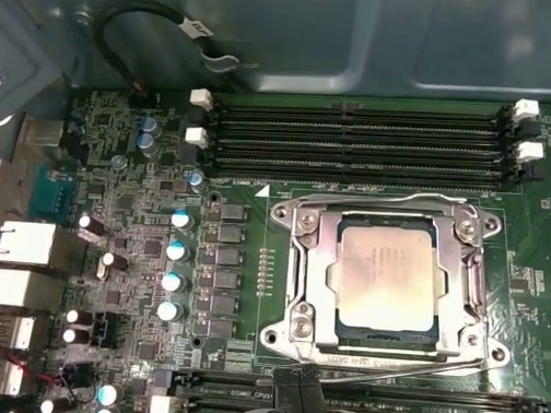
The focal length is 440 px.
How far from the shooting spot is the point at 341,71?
0.21 meters

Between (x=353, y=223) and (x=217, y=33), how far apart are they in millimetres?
102

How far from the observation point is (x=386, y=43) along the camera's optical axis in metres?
0.18

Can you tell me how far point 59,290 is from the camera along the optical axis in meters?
0.19

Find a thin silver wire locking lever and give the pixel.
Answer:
(393, 373)

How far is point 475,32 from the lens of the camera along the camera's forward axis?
17.3 cm

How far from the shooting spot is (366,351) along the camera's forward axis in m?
0.17

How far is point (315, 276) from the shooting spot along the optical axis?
185mm

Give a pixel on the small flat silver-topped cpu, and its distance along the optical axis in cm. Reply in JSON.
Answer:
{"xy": [387, 278], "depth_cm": 18.1}

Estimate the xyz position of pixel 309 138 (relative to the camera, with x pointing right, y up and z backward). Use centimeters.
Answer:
(1.6, 3.2, -20.8)

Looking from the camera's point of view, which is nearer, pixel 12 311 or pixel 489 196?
pixel 12 311

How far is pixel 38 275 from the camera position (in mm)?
175

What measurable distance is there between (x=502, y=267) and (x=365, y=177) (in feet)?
0.23

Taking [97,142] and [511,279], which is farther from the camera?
[97,142]

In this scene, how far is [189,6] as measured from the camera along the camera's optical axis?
17.3 centimetres

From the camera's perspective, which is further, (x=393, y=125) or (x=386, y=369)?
(x=393, y=125)

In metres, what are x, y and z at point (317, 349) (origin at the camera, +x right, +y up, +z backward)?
(0.018, -0.060, -0.179)

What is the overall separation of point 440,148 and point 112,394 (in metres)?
0.18

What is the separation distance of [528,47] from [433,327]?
0.12 meters
